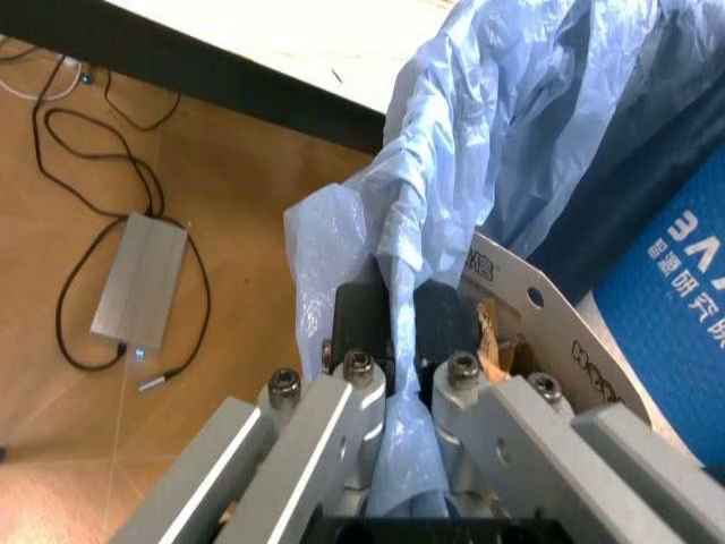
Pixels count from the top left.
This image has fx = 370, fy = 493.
real distance point column 280, row 297 to the power brick at column 138, row 282 (centimeters):
34.4
point column 220, row 82 → point column 195, row 141 length (centimeters):
97.5
camera-nearest of point column 86, row 391 and point column 205, row 125:
point column 86, row 391
est. distance point column 86, row 391 to point column 259, row 65 (centimeters):
74.7
estimated depth of the power brick at column 138, row 282 (centimeters):
81.4
point column 259, row 65 camera depth (centimeters):
22.1
camera range gap point column 280, row 297 over point column 220, row 82 (centimeters):
79.3
